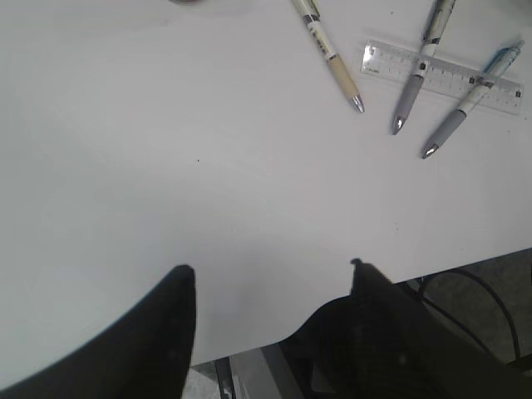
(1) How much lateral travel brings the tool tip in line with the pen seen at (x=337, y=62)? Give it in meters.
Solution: 0.056 meters right
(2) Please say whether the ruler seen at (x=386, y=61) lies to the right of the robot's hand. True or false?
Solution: true
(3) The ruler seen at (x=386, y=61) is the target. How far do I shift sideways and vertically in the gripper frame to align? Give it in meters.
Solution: 0.103 meters right / 0.045 meters up
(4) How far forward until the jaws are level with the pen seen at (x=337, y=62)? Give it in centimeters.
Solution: 26.6 centimeters
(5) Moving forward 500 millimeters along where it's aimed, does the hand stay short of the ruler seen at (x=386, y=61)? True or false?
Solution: false
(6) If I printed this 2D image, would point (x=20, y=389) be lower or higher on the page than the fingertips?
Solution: lower
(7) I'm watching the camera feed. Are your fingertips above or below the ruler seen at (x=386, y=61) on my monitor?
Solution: below
